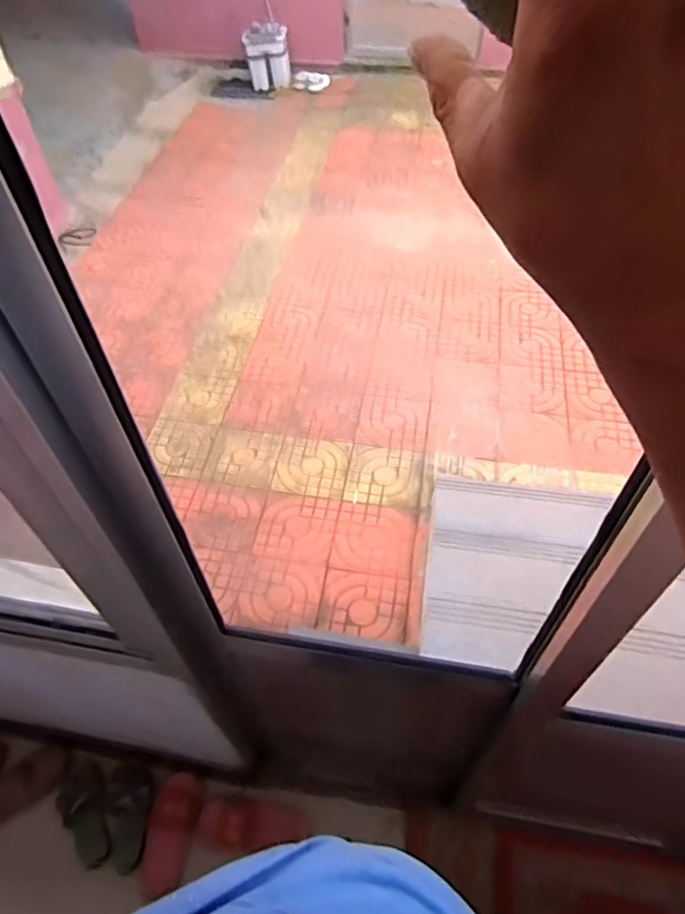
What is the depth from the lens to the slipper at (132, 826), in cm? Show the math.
Edges: (139, 765), (119, 874)
True size across the line of sight ≈ 27.2 cm
Size in the image = √((139 - 119)² + (874 - 765)²) = 111 px
Focal length ≈ 600 px
Distance = focal length × true size / size in the image = 600 × 27.2 / 111 = 147.0 cm
